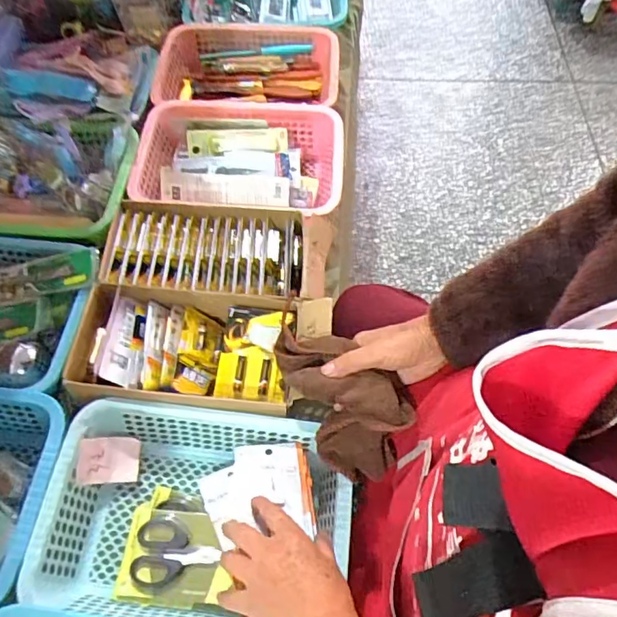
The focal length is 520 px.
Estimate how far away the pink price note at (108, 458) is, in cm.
59.3
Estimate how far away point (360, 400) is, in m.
0.511
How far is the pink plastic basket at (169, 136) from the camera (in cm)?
82.2
